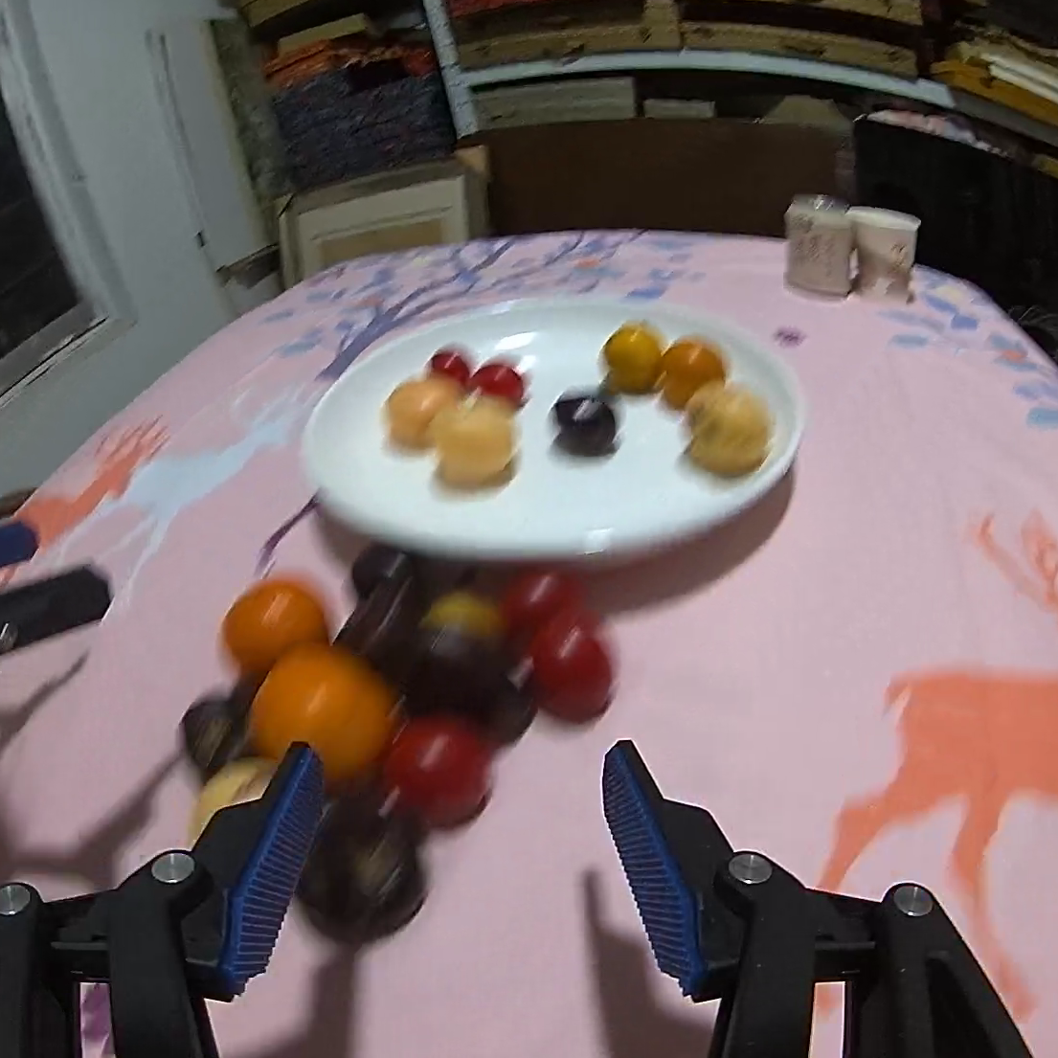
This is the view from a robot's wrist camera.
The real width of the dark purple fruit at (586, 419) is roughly 3 centimeters.
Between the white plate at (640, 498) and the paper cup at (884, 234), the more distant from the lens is the paper cup.
